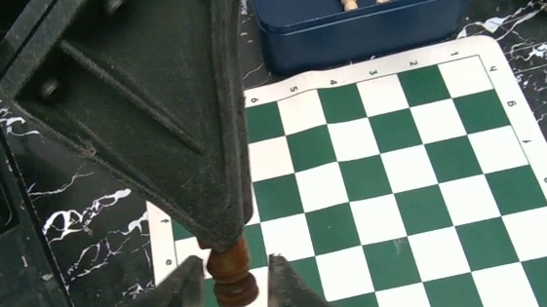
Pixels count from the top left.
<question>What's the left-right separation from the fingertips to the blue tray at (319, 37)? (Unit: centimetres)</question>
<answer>6.5 cm right</answer>
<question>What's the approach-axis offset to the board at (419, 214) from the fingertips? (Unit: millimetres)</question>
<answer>around 130 mm</answer>
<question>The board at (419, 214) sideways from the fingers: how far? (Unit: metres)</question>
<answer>0.140 m right</answer>
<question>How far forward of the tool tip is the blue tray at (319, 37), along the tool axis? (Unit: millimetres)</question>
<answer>around 258 mm</answer>
